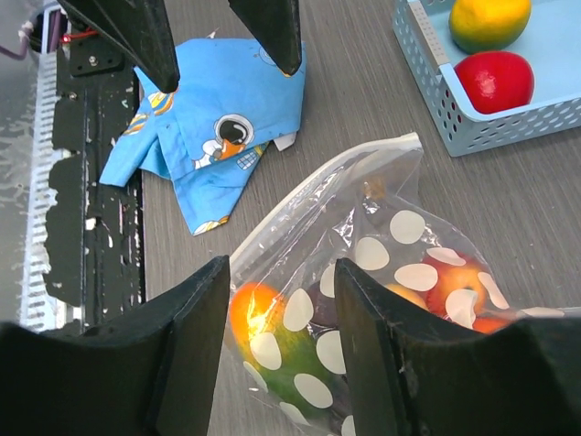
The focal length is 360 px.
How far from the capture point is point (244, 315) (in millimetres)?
279

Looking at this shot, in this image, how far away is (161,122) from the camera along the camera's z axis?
37.5 centimetres

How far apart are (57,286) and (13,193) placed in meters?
0.133

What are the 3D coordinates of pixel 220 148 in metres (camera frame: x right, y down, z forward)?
(-0.073, -0.072, 0.373)

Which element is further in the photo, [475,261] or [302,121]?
[302,121]

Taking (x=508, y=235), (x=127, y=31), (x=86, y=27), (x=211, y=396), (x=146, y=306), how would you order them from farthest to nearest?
(x=86, y=27) → (x=508, y=235) → (x=127, y=31) → (x=211, y=396) → (x=146, y=306)

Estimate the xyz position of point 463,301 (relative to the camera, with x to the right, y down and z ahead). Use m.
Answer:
(0.113, 0.055, 0.234)

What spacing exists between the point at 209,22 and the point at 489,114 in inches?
14.48

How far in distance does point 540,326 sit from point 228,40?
42.0cm

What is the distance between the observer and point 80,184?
40.4cm

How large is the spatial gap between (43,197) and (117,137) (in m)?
0.107

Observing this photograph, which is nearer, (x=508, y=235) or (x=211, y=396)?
(x=211, y=396)

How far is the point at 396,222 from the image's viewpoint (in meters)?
0.295

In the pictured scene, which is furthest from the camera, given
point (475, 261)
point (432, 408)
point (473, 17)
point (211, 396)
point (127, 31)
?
point (473, 17)

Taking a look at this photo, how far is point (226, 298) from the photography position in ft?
0.467

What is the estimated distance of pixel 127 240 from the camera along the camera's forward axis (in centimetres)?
37.9

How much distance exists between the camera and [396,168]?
0.962 feet

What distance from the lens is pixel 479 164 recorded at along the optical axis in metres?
0.375

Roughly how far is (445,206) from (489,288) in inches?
5.07

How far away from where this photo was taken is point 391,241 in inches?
11.60

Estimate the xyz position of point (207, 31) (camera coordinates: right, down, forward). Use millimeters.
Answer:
(-109, -244, 469)

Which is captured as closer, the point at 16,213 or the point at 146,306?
the point at 146,306
